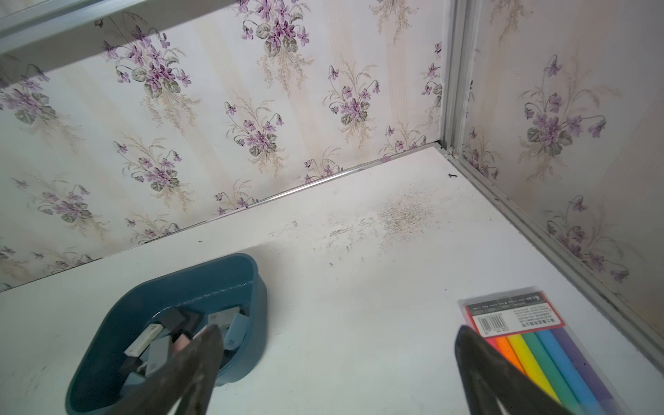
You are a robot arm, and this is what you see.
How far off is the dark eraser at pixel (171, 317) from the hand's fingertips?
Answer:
Something like 40.2 centimeters.
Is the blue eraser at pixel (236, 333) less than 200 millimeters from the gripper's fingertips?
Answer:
No
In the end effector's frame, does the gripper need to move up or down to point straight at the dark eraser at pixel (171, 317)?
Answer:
Move the gripper down.
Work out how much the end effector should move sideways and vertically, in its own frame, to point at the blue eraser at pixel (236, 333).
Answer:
Go 14.4 centimeters to the left and 21.6 centimeters down.
